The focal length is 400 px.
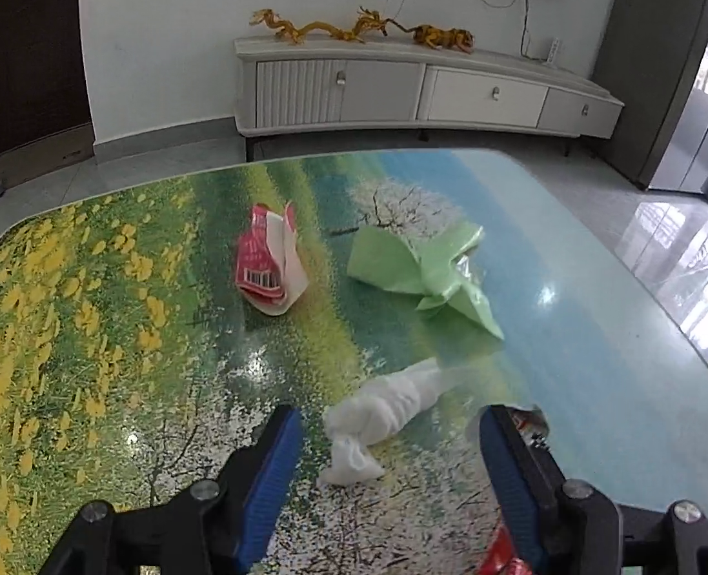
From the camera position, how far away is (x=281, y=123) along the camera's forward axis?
1.237 meters

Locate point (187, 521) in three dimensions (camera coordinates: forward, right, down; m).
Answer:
(0.064, -0.035, 0.046)

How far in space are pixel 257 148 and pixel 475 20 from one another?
108.7cm

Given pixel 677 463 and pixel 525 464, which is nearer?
pixel 525 464

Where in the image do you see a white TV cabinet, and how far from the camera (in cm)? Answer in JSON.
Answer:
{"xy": [430, 88], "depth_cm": 130.3}

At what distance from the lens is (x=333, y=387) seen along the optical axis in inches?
8.13

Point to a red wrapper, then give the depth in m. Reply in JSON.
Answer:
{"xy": [512, 571], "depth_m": 0.119}

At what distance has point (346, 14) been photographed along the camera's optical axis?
1.254 m

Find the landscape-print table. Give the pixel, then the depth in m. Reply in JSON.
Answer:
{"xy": [74, 326], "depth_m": 0.219}

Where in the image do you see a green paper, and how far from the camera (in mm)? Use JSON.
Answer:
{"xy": [430, 275], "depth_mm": 219}

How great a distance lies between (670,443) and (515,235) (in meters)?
0.213

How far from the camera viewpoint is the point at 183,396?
0.194 meters

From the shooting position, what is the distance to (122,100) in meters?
1.223

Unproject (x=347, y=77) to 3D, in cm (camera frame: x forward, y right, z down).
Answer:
(118.8, -3.5, -69.7)

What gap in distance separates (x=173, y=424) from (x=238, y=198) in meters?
0.207

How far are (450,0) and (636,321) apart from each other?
1.621 metres

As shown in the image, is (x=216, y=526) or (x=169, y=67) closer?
(x=216, y=526)

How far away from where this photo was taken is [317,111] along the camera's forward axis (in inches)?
49.00

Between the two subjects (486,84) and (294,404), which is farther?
(486,84)

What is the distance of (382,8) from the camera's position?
1271 mm

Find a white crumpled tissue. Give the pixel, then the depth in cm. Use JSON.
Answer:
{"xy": [385, 423], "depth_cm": 17.0}

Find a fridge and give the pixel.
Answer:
(687, 48)

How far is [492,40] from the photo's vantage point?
148.4cm
